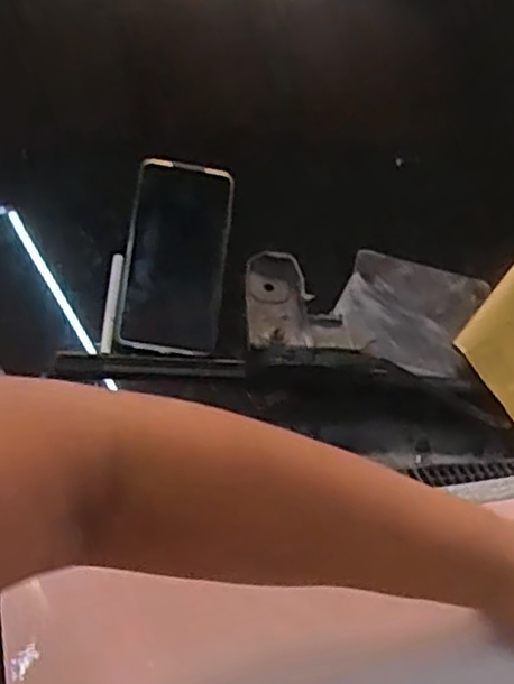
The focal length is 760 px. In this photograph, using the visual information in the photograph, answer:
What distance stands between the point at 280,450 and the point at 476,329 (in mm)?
321

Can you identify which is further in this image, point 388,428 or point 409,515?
point 388,428

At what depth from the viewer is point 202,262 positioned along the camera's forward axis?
0.609 m

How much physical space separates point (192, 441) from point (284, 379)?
0.822 feet

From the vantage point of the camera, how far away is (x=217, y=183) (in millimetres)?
630

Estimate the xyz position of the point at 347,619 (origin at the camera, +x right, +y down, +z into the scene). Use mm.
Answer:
(54, 165, 439)

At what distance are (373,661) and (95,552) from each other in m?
0.192

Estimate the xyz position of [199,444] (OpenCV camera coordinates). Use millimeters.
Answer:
(-25, 47, 341)

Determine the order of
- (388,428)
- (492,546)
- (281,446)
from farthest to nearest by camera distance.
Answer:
1. (388,428)
2. (492,546)
3. (281,446)

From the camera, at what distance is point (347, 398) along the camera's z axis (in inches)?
23.15

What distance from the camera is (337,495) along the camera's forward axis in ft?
1.196

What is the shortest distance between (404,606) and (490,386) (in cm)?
21.9

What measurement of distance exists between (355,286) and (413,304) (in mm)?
52

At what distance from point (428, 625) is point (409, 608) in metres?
0.015

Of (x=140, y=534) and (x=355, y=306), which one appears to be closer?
(x=140, y=534)

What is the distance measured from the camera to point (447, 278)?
26.49 inches

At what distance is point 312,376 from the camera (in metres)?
0.584

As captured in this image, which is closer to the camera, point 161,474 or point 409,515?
point 161,474

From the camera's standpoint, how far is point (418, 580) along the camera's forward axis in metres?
0.395

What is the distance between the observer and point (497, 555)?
39.7 cm

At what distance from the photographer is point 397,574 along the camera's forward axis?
15.32 inches

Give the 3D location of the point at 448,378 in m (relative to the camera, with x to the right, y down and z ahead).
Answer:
(0.160, 0.031, 0.622)

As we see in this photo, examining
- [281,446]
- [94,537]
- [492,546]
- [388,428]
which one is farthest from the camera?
[388,428]
